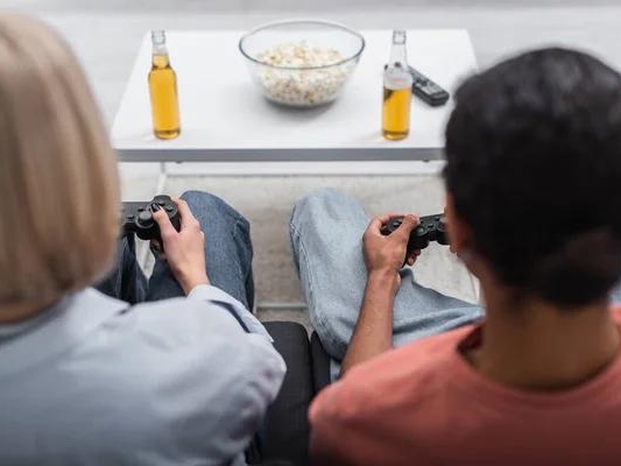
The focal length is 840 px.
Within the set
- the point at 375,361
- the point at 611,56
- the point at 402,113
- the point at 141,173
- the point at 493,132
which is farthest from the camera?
the point at 611,56

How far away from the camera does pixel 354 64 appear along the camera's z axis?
5.73 feet

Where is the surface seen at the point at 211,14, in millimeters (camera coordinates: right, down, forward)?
(-396, -874, 3349)

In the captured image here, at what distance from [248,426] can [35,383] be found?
0.27 meters

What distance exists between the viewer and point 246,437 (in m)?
0.93

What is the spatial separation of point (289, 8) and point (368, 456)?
2.90 metres

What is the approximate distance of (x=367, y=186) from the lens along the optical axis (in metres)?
2.33

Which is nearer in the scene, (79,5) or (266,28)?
(266,28)

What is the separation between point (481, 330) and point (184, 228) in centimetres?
64

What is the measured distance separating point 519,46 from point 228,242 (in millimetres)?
2009

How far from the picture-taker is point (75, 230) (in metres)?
0.74

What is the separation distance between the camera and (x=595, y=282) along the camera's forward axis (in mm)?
664

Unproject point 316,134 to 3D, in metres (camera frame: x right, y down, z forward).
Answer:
(0.01, -0.20, 1.70)

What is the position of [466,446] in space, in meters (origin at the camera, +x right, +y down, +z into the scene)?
(0.13, 0.18, 0.72)

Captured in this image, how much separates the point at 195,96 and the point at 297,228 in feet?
1.50

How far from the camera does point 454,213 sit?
0.73 meters

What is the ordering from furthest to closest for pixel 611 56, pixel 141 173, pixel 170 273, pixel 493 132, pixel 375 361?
pixel 611 56
pixel 141 173
pixel 170 273
pixel 375 361
pixel 493 132

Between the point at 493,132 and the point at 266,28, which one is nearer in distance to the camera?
the point at 493,132

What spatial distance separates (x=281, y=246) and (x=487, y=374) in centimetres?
142

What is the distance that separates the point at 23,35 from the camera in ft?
2.29

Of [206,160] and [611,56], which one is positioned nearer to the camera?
[206,160]

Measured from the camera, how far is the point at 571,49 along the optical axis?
27.6 inches

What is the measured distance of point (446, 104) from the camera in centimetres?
179
